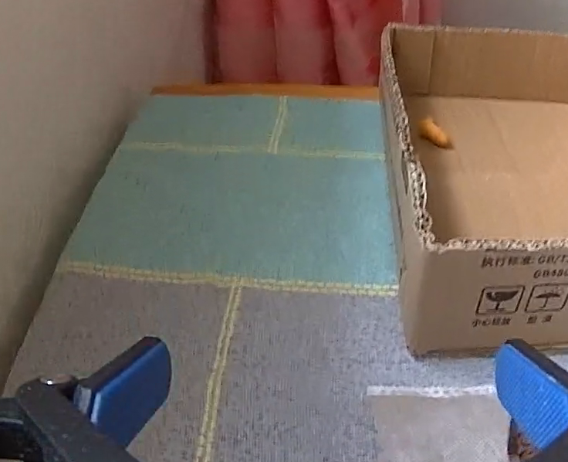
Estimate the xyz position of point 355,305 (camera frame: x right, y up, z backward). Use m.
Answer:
(0.038, -0.040, -0.309)

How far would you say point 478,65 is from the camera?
0.429 metres

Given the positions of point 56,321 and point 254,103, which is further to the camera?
point 254,103

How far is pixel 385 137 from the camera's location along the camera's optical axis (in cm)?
39.3

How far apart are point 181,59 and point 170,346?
44.3 centimetres

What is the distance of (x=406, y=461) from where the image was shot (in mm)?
219

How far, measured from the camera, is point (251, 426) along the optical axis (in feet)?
0.846

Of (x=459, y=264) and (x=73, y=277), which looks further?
(x=73, y=277)

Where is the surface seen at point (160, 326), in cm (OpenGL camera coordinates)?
(-6.7, -5.1, -30.3)

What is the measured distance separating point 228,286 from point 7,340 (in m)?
0.135

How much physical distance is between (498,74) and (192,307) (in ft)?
1.003

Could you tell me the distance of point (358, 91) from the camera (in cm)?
48.3

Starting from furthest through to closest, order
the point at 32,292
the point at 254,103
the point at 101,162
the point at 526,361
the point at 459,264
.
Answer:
1. the point at 254,103
2. the point at 101,162
3. the point at 32,292
4. the point at 459,264
5. the point at 526,361

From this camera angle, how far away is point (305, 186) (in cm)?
38.8

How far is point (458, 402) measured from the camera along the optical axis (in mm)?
241

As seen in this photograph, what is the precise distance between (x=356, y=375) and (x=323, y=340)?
0.089 ft

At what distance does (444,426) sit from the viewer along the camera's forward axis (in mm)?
229

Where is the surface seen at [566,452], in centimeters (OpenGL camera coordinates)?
(3.9, -3.2, -7.0)

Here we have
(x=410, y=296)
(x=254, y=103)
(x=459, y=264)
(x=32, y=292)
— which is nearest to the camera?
(x=459, y=264)

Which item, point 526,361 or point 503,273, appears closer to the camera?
point 526,361

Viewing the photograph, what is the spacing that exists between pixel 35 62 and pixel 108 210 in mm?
110

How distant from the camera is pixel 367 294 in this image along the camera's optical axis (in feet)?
1.030

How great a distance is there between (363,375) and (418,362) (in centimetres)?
2.9
